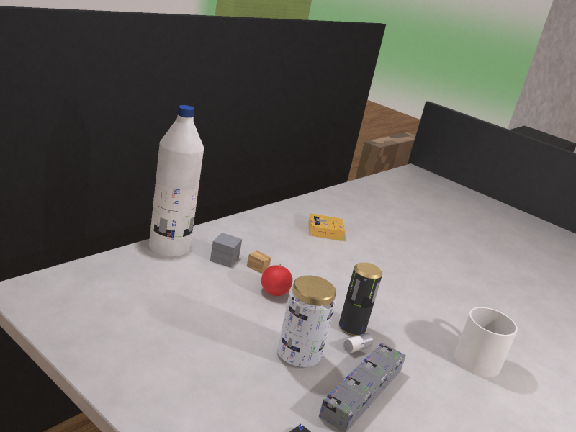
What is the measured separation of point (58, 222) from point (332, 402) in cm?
84.7

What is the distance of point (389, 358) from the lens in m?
1.04

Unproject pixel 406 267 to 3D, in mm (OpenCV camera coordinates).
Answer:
(279, 121, 1438)

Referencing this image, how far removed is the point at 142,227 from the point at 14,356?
0.45 meters

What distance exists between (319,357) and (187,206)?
1.380 feet

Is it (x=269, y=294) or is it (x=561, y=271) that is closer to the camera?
(x=269, y=294)

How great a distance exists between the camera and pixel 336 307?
1223 millimetres

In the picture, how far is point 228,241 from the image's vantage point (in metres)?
1.29

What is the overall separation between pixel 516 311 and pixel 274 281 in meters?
0.56

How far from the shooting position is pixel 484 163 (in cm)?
198.8

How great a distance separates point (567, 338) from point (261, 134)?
1.03m

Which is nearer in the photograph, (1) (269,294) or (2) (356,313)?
(2) (356,313)

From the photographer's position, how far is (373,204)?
175.0 cm

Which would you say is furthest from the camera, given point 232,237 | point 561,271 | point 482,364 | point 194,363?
point 561,271

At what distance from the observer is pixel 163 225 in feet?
4.11

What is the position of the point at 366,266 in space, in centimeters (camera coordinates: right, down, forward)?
(14.3, 9.2, 111.9)

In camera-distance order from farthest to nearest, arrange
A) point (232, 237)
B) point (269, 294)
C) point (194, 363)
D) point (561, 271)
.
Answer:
point (561, 271), point (232, 237), point (269, 294), point (194, 363)

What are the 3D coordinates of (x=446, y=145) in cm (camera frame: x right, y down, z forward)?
(53.7, -24.0, 206.1)

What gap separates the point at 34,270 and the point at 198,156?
54.6cm

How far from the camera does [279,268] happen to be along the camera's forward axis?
1202 mm

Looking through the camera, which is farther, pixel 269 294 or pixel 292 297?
pixel 269 294

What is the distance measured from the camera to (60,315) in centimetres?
103.7

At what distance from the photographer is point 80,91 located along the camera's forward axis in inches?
52.79
